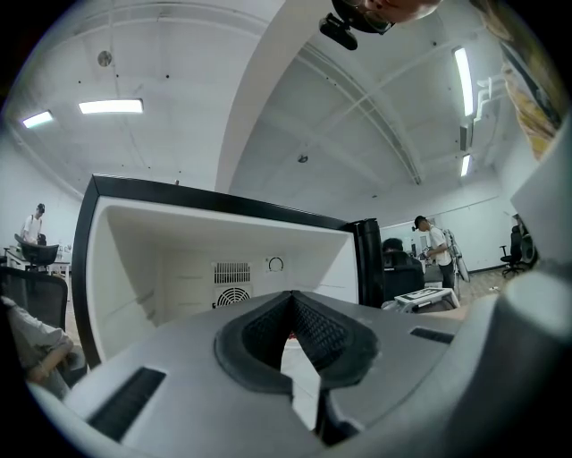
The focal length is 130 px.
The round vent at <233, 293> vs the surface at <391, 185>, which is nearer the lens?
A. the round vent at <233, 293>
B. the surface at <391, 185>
A
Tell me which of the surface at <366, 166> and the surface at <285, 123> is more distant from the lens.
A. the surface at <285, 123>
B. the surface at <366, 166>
B
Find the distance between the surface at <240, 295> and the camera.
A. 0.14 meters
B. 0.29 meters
B
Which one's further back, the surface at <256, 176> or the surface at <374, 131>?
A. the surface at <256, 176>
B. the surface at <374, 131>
A
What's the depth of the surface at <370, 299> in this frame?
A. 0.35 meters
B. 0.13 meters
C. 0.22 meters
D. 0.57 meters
C
